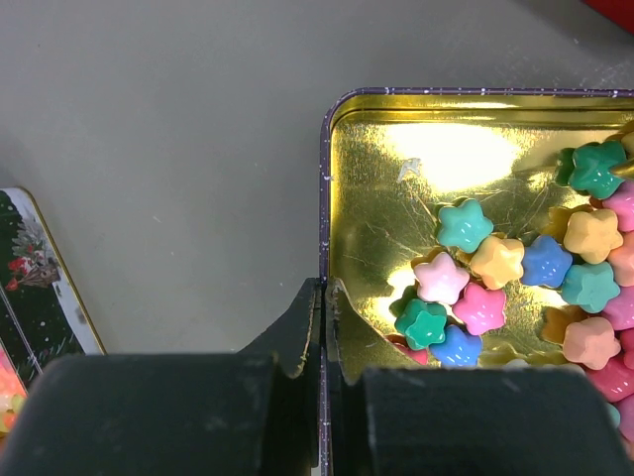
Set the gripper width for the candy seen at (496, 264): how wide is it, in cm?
2.3cm.
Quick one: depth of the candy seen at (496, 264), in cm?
16.9cm.
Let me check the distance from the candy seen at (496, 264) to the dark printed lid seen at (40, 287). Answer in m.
0.270m.
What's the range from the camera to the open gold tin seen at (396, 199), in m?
0.175m.
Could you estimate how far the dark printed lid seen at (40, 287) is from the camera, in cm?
24.6cm.
